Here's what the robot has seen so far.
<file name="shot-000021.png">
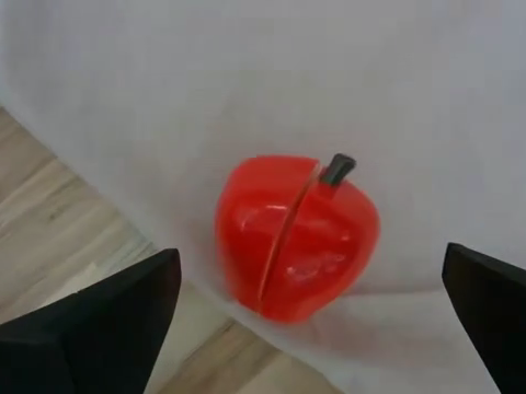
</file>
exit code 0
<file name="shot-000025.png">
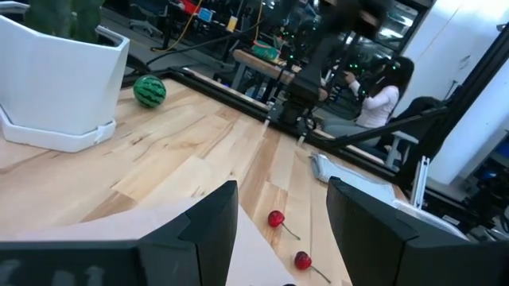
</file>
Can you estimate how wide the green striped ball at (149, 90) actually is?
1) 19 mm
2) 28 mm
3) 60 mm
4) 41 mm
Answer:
3) 60 mm
